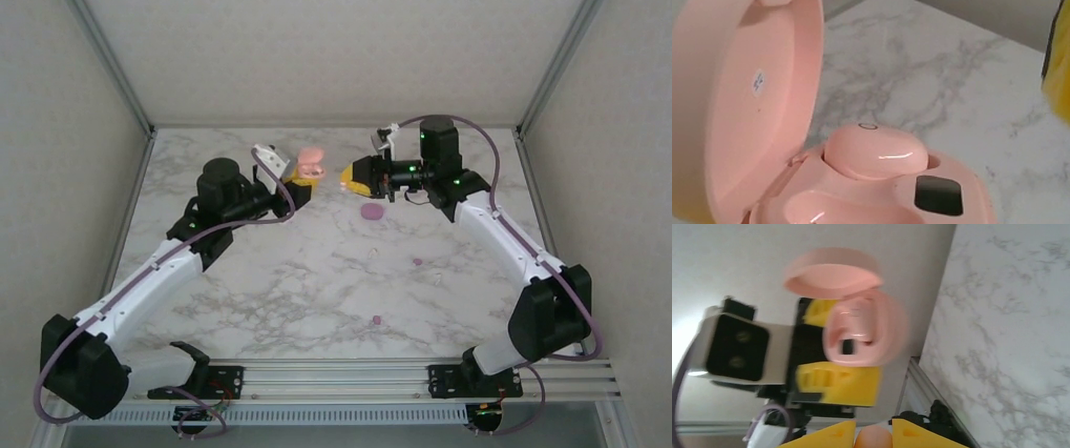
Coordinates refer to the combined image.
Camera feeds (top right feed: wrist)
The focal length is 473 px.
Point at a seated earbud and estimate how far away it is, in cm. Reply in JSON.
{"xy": [874, 151], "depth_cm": 8.9}
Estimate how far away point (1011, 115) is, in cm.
59.3
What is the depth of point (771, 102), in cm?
9.4
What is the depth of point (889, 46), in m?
0.700
